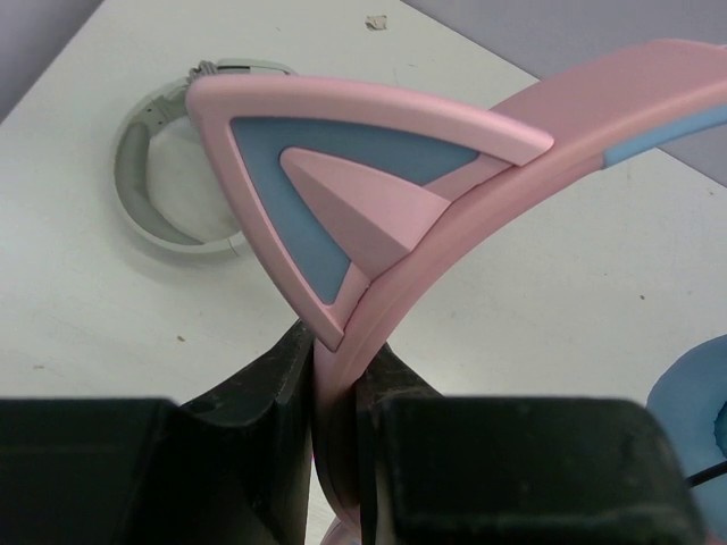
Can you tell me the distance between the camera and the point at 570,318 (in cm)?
51.2

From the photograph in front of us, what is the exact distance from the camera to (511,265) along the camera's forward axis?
20.12 inches

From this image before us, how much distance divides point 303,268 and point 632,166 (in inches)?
25.36

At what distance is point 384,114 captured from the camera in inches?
2.61

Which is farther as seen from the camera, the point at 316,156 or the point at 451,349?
the point at 451,349

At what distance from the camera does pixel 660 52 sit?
2.79 inches

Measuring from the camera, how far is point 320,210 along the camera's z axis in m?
0.076

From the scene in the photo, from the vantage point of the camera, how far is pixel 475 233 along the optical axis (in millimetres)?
73

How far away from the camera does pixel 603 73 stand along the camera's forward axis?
0.073 m

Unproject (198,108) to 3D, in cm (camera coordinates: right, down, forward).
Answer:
(-2.3, -2.5, 6.6)

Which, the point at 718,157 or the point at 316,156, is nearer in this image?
the point at 316,156

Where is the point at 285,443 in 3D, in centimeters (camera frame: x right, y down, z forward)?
(-1.2, 3.0, 8.0)

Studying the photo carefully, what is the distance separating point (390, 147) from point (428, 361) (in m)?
0.415

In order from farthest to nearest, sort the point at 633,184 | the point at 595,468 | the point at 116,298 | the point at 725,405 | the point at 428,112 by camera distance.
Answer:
the point at 633,184 > the point at 116,298 > the point at 725,405 > the point at 428,112 > the point at 595,468

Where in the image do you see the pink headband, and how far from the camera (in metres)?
(545, 136), 0.067 metres

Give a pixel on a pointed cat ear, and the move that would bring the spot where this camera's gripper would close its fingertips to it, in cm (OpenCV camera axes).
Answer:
[341,182], offset (0.3, -3.2, -7.7)

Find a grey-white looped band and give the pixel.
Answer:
(159, 216)

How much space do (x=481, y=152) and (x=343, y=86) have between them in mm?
23

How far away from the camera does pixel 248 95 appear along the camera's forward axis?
65 millimetres

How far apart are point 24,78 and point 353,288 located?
0.542m
